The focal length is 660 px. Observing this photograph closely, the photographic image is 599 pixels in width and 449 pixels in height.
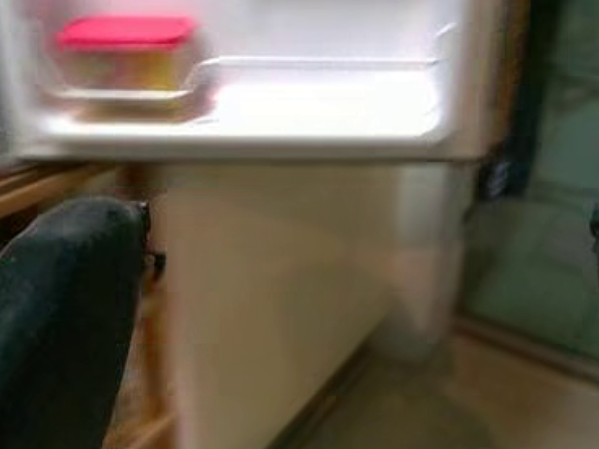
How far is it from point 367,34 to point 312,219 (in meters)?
0.414

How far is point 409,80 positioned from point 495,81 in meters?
0.067

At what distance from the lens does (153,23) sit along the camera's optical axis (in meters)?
0.448

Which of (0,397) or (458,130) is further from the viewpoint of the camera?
(458,130)

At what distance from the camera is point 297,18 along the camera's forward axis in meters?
0.462

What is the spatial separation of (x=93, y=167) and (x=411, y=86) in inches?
10.62

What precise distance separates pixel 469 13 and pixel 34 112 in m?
0.304

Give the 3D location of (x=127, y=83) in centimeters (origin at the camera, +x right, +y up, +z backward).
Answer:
(-11.4, 9.4, -43.3)

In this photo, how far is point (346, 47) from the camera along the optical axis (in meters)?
0.473

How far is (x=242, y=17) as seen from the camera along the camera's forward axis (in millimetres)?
459

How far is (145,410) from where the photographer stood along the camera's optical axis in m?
0.752

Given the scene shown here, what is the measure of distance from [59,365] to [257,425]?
34.28 inches

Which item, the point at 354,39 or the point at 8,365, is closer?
the point at 8,365

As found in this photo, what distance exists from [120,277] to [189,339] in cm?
67.2

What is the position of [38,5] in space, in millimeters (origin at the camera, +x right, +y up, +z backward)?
(-185, 155, -457)

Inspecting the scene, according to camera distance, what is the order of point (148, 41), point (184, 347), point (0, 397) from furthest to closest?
1. point (184, 347)
2. point (148, 41)
3. point (0, 397)

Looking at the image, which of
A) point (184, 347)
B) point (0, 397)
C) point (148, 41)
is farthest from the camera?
point (184, 347)

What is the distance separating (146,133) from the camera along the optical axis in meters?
0.444

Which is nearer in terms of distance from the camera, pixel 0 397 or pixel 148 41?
pixel 0 397

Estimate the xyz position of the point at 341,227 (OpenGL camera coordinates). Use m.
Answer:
(0.060, -0.004, -0.923)

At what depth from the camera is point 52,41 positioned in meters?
0.457

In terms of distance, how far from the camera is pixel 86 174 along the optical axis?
55.3cm

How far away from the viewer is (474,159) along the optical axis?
497mm
